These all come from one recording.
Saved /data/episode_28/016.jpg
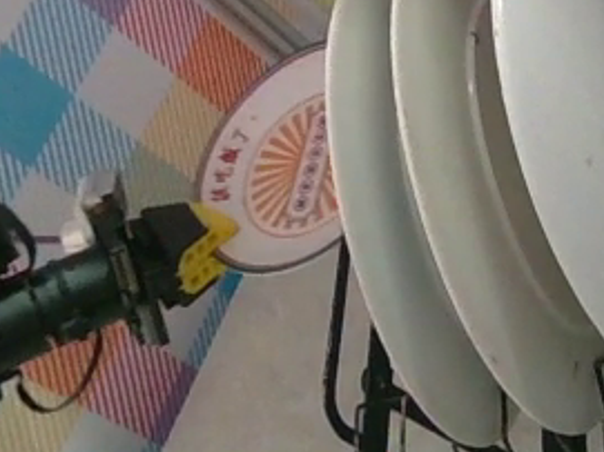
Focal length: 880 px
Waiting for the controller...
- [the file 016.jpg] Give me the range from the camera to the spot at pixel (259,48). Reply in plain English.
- The camera sees the spot at pixel (259,48) at a depth of 102.0cm.
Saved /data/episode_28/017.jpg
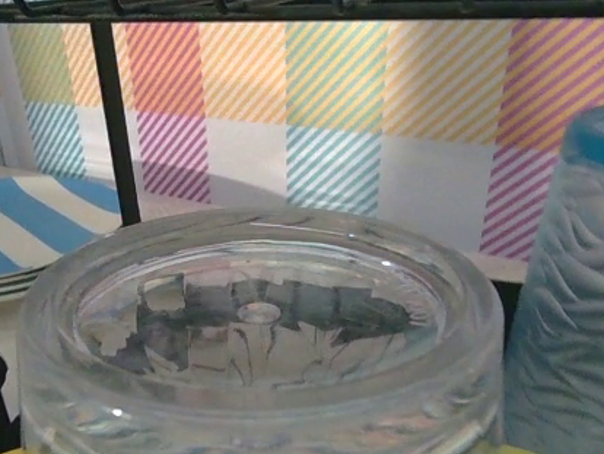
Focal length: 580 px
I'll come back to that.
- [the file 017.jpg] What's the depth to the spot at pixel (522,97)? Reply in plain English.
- The scene depth at the spot at pixel (522,97) is 42.4cm.
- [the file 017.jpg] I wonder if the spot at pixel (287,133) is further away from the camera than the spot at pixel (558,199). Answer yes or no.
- Yes
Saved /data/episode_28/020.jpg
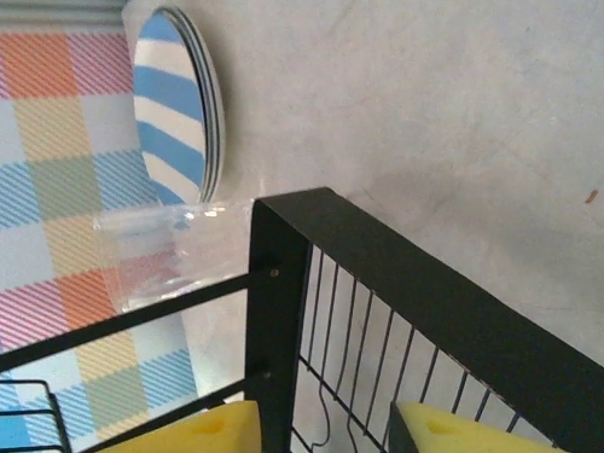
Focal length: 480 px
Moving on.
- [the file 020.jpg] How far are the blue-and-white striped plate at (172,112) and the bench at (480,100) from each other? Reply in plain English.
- From the blue-and-white striped plate at (172,112) to the bench at (480,100) it is 35.3cm.
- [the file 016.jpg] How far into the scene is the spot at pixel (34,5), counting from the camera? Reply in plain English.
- The distance between the camera and the spot at pixel (34,5) comes out to 84.3cm.
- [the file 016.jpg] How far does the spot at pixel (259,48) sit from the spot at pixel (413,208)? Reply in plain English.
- Between the spot at pixel (413,208) and the spot at pixel (259,48), the distance is 77.1cm.
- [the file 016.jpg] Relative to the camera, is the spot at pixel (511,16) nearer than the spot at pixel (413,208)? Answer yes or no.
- Yes
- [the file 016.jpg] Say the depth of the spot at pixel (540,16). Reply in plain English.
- The depth of the spot at pixel (540,16) is 24.7cm.
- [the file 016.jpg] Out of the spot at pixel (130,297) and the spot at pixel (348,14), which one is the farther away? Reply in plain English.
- Given the spot at pixel (130,297) and the spot at pixel (348,14), the farther one from the lens is the spot at pixel (130,297).
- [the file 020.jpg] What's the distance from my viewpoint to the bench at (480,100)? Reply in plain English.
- From the lens, the bench at (480,100) is about 22.0cm away.
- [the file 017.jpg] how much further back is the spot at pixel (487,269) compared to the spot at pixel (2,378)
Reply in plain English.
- The extra depth of the spot at pixel (487,269) over the spot at pixel (2,378) is 27.8cm.
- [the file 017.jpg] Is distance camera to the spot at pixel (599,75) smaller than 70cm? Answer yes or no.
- Yes
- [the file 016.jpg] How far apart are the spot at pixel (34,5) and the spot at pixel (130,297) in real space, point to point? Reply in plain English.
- The distance from the spot at pixel (34,5) to the spot at pixel (130,297) is 38.9cm.
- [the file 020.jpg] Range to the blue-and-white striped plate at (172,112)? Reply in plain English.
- Judging by eye, the blue-and-white striped plate at (172,112) is 49.4cm from the camera.
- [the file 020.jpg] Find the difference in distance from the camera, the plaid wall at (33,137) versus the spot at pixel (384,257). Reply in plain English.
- With the spot at pixel (384,257) set to zero depth, the plaid wall at (33,137) sits at 45.6cm.
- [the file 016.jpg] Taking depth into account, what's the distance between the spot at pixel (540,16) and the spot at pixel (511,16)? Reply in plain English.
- Measured in 3D, the distance from the spot at pixel (540,16) to the spot at pixel (511,16) is 0.9cm.
